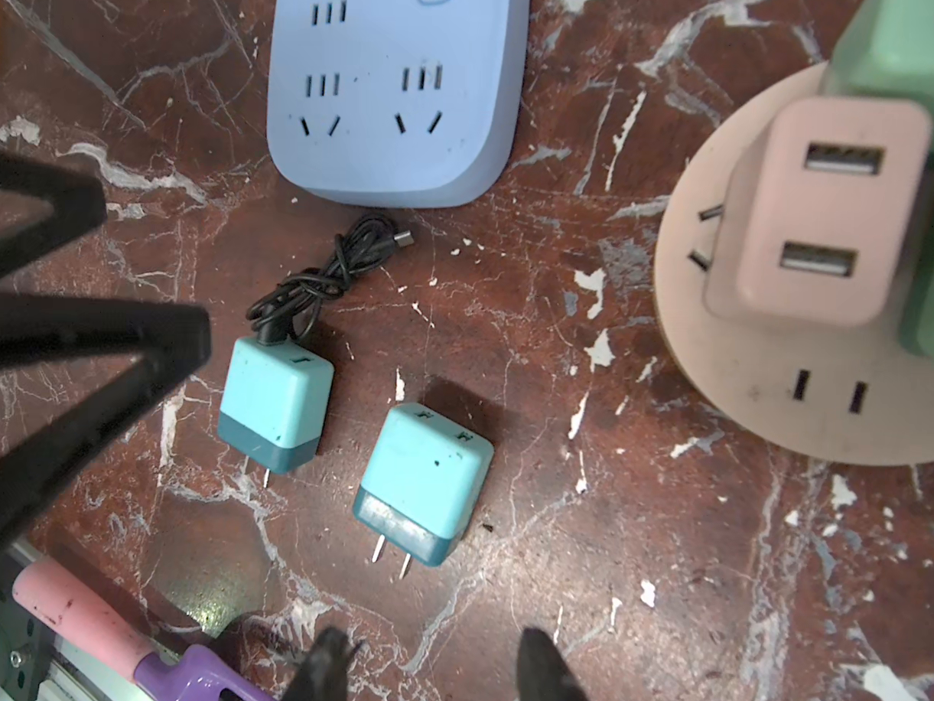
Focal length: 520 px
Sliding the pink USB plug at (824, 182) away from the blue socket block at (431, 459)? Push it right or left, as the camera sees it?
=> right
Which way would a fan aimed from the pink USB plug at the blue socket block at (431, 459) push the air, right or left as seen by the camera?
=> left
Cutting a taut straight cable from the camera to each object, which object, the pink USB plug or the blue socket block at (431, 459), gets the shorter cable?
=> the pink USB plug
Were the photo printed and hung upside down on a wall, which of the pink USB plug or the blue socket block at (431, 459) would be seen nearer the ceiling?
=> the blue socket block
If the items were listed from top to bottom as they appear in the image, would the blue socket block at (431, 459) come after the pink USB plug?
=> yes
